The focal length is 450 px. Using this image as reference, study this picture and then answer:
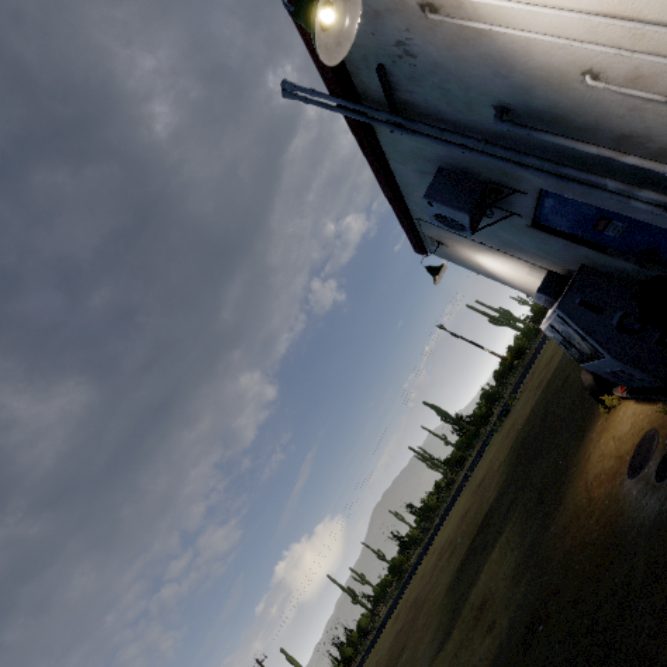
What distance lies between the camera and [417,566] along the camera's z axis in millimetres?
32432

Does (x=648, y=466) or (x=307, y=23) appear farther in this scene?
(x=648, y=466)

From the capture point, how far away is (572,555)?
21.6ft

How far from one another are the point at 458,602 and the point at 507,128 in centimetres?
1331

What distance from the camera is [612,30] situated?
2.47m

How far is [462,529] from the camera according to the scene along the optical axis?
21054 mm

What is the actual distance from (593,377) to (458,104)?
6.28 metres

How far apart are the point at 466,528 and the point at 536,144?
64.1 ft

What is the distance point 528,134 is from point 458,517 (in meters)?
25.1

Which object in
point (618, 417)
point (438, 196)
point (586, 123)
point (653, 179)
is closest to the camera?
point (586, 123)

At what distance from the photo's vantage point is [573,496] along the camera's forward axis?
25.9 feet

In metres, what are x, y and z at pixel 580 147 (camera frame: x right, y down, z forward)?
(1.72, -1.32, 3.36)

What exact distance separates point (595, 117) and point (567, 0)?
980 mm

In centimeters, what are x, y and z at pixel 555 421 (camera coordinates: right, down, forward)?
(629, 252, 1368)

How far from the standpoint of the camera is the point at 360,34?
3.45 metres

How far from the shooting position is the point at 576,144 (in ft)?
11.0

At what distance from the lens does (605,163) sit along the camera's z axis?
3645mm

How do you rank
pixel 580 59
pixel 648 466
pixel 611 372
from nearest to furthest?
pixel 580 59, pixel 648 466, pixel 611 372

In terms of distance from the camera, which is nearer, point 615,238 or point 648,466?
point 615,238

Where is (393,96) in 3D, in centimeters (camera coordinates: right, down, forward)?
(52, -213, 410)

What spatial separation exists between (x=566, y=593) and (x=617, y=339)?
327 centimetres

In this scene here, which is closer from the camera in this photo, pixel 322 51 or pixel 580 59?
pixel 322 51

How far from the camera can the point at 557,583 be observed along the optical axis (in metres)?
6.57
